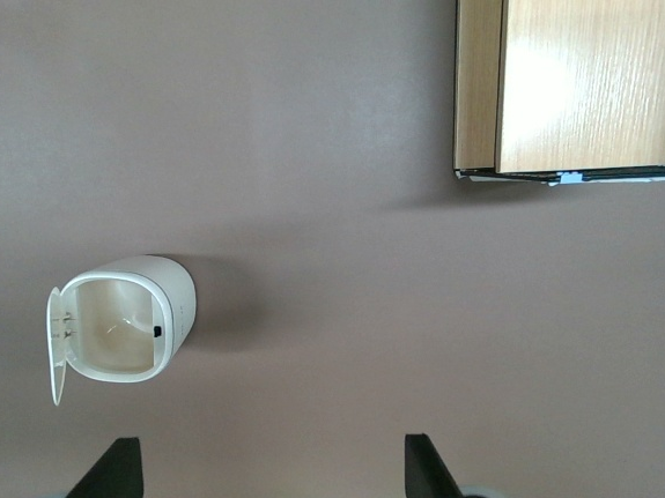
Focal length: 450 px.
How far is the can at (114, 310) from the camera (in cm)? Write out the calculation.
Real span ≈ 13.5 cm
Edges: (103, 267), (134, 382)
Span in pixels = √((134 - 103)² + (382 - 267)²) = 119 px
Depth = focal length × real span / span in pixels = 450 × 13.5 / 119 = 51.1 cm
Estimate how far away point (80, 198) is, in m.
0.599
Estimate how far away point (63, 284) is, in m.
0.629
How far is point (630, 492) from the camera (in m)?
0.675
